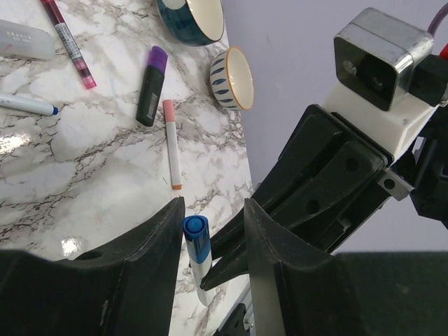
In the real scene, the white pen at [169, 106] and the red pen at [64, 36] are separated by 5.7 inches, point to point.
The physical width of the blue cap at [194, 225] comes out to 0.4 inches.
